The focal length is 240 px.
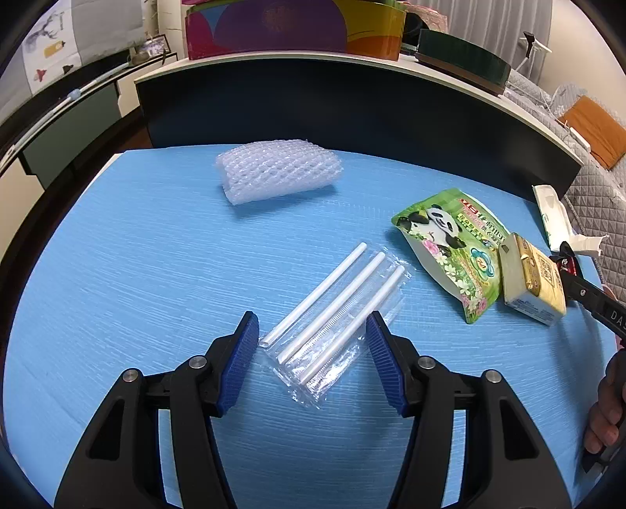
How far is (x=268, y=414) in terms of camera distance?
0.316 feet

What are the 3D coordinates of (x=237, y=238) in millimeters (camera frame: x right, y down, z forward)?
(-51, -11, 156)

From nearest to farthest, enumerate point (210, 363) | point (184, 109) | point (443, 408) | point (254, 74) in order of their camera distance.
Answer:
1. point (443, 408)
2. point (210, 363)
3. point (254, 74)
4. point (184, 109)

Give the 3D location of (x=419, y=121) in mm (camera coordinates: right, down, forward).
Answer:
(101, -128, 188)

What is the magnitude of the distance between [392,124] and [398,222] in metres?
0.112

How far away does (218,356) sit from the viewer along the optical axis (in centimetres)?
8.0

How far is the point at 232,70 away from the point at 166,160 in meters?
0.119

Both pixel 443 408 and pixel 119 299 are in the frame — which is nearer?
pixel 443 408

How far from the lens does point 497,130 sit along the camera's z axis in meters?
0.168

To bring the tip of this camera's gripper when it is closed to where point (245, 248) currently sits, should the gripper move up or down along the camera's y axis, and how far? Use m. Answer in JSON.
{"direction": "up", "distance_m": 0.039}

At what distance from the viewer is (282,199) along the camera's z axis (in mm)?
182

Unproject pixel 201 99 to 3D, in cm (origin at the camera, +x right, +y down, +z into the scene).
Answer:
(-11.6, -16.2, 19.3)

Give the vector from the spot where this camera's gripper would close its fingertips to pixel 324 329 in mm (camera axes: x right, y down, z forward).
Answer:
(6, 4, -9)

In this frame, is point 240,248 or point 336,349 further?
point 240,248

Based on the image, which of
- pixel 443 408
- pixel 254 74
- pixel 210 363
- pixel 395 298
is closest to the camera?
pixel 443 408

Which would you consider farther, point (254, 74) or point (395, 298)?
point (254, 74)

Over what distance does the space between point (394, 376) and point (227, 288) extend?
0.102 meters

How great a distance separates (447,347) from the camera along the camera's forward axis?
0.119 m

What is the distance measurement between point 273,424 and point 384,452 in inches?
2.24

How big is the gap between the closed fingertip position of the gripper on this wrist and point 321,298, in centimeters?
1.2

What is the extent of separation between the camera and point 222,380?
0.069m

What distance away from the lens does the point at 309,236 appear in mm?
161

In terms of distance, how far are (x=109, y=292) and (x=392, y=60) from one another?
32.7 centimetres

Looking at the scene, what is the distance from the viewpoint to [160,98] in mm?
187

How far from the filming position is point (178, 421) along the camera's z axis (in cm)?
4.6

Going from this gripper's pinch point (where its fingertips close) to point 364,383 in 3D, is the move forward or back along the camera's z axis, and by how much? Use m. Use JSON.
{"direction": "back", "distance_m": 0.023}

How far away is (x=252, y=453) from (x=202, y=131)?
0.288m
